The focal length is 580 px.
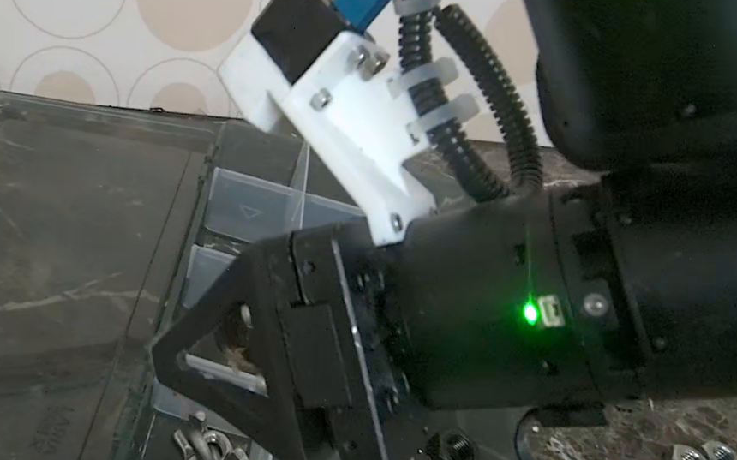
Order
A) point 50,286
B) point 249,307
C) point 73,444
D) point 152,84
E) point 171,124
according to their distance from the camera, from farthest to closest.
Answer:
point 152,84
point 171,124
point 50,286
point 73,444
point 249,307

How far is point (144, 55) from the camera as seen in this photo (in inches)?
19.79

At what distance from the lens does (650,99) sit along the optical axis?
0.455ft

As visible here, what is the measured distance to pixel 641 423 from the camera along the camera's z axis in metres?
0.455

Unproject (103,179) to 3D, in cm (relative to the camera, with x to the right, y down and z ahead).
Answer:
(-20.7, -3.7, 41.7)

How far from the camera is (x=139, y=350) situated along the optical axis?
33.4 cm

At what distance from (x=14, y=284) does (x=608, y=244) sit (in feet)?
1.065

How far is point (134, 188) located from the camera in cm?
42.4

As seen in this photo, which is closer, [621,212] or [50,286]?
[621,212]

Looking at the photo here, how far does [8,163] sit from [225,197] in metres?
0.177

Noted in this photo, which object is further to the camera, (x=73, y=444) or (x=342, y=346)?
(x=73, y=444)

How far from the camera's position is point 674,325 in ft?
0.517

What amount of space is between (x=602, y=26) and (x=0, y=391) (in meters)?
0.311

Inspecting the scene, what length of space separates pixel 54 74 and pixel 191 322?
1.293 ft

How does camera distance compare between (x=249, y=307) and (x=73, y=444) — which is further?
(x=73, y=444)

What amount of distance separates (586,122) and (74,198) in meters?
0.360

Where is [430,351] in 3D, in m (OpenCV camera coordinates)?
(0.015, 0.032, 0.180)

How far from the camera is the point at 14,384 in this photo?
0.287 m

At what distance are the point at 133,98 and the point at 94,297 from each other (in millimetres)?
248

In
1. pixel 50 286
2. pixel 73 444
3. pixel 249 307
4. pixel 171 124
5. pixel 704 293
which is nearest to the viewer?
pixel 704 293

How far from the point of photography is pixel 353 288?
170 mm

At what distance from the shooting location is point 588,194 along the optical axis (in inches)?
6.86

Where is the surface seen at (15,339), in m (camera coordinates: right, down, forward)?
(-0.208, 0.063, 0.303)
